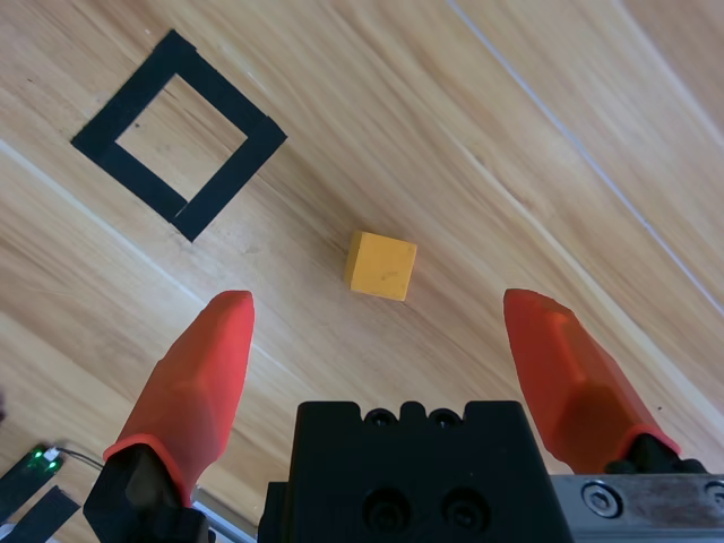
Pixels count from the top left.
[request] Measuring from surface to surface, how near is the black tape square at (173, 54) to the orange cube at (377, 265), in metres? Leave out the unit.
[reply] 0.080
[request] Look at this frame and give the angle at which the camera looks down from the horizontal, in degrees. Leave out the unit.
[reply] 78
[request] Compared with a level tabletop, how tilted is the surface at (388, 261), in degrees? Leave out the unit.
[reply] 1
